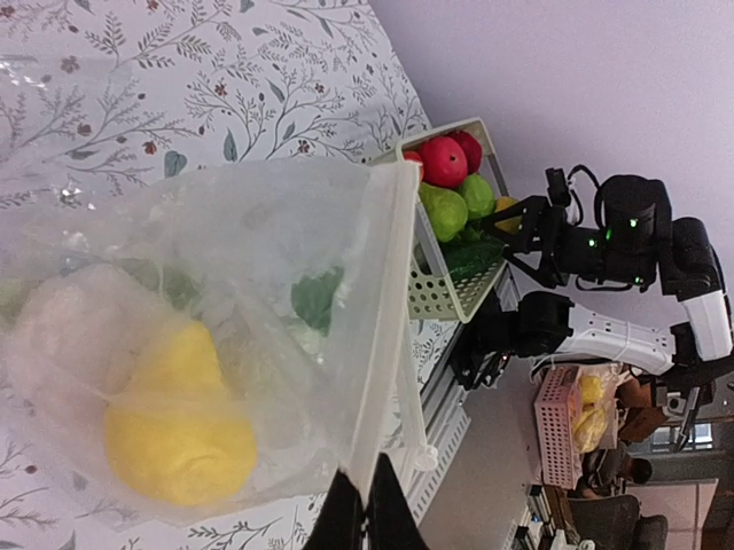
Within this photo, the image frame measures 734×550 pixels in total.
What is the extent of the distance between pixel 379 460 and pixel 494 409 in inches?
24.33

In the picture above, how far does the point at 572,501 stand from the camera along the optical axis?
1.421 metres

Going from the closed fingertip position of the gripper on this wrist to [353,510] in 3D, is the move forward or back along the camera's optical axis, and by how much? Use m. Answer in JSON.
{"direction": "back", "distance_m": 0.026}

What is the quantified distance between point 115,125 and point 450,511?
610 mm

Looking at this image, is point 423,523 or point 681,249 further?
point 423,523

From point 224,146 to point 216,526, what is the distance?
0.320 m

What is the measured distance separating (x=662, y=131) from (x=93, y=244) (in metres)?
0.745

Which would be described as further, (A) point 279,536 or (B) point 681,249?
(B) point 681,249

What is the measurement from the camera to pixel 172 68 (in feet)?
0.930

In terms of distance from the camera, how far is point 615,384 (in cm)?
75.1

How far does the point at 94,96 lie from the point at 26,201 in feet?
0.319

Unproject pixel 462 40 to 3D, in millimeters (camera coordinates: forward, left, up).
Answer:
(560, -165, 381)

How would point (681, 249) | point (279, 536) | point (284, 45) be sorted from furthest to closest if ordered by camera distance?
point (284, 45)
point (681, 249)
point (279, 536)

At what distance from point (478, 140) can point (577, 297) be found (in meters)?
0.396

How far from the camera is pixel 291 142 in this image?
37.8cm

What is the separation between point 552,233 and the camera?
1.282 ft

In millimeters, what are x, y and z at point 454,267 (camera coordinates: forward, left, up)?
(477, -113, 3)

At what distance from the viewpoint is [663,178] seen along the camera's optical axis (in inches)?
20.15

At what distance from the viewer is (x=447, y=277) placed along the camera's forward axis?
392mm

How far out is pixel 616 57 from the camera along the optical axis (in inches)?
17.73

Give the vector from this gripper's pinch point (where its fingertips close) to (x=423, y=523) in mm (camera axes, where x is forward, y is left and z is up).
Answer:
(343, -79, -281)

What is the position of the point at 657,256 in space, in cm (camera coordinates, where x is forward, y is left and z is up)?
(32.4, -30.2, 1.4)

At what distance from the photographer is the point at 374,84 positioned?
0.510 meters

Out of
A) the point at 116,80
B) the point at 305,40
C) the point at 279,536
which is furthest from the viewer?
the point at 305,40

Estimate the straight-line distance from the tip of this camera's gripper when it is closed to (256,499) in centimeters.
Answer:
24.4

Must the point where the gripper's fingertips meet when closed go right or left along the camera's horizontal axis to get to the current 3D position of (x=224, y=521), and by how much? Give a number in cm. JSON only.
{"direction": "left", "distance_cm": 11.2}
